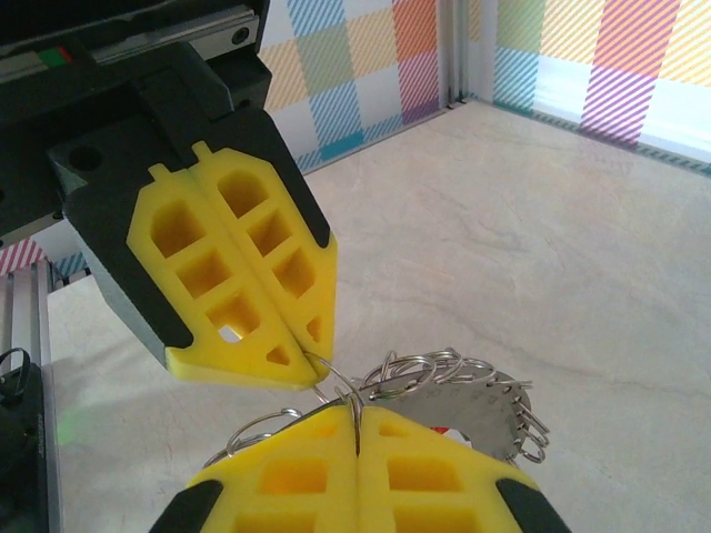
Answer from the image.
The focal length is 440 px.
pixel (x=433, y=180) range from camera ... 0.582 m
sensor-to-pixel (x=367, y=361) distance ... 0.383 m
Euclidean distance pixel (x=101, y=304) to pixel (x=423, y=157) ... 0.463 m
